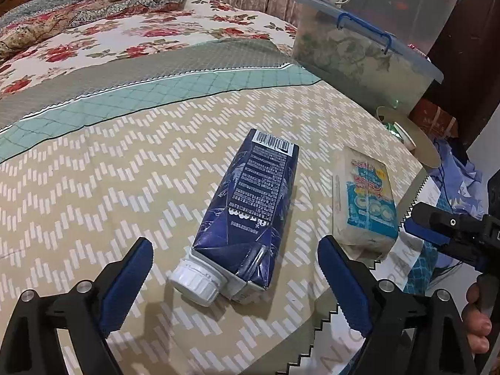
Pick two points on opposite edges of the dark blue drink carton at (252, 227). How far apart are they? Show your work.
True size: about 4.6 cm
Endpoints: (209, 204), (281, 243)
Size in the image = sqrt((281 - 209)^2 + (243 - 204)^2) = 82 px
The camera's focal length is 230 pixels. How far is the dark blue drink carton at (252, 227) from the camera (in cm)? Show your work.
Depth = focal length * true size / size in the image = 230 * 4.6 / 82 = 12.9 cm
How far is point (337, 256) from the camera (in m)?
0.092
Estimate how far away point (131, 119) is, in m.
0.242
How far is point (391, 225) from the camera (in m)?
0.168
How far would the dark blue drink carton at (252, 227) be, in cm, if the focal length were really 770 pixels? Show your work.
Depth = focal length * true size / size in the image = 770 * 4.6 / 82 = 43.2 cm
